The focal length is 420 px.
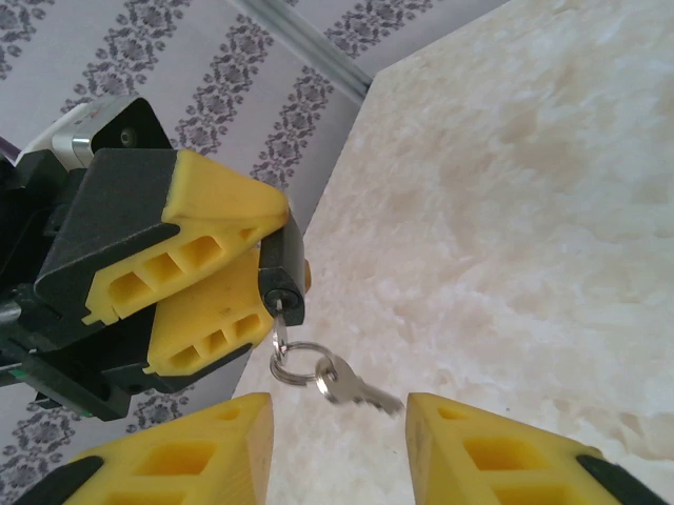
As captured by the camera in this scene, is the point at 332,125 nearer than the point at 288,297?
No

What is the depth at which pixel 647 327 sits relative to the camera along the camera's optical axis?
0.771ft

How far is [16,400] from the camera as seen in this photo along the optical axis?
54.1 cm

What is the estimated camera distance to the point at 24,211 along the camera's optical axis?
0.430 feet

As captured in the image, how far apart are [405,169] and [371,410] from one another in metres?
0.287

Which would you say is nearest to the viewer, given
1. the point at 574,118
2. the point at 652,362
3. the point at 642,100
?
the point at 652,362

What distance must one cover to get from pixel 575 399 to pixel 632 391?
0.031 metres

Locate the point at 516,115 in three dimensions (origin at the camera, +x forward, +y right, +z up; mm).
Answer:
(397, 173, 137)

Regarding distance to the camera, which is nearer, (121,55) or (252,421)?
(252,421)

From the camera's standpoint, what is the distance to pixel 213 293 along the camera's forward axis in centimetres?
15.6

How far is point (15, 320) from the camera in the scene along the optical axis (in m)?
0.107

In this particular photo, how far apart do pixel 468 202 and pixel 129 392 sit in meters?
0.335

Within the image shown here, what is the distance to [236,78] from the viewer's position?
678mm

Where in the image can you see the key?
(356, 395)

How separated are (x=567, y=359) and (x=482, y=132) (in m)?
0.254

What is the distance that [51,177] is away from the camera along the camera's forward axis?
142 millimetres

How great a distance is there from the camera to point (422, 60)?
60.7 cm

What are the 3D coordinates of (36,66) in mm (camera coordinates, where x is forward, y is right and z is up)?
(541, -397, 251)
